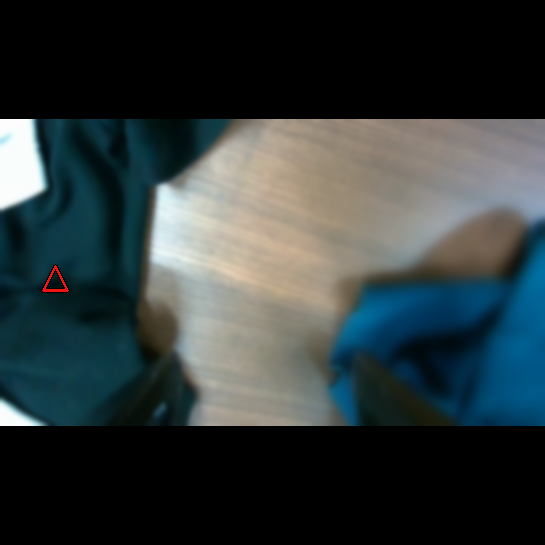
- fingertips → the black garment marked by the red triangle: 0.148 m
